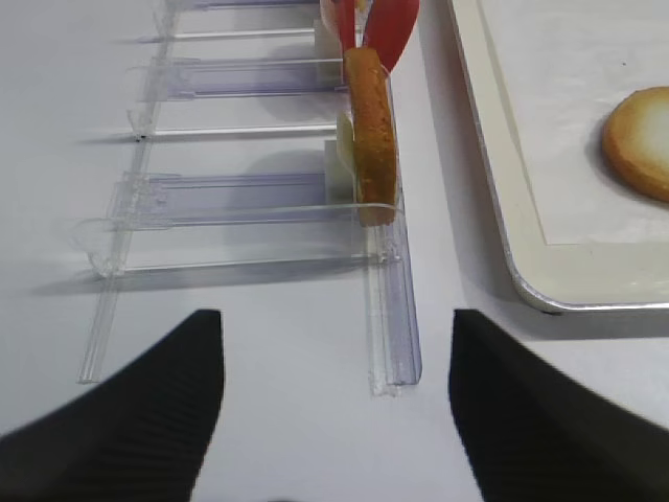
* **end effector to the cream rectangular tray @ 583,276 axial:** 16.4 cm
* **required lateral move for the cream rectangular tray @ 583,276:** right
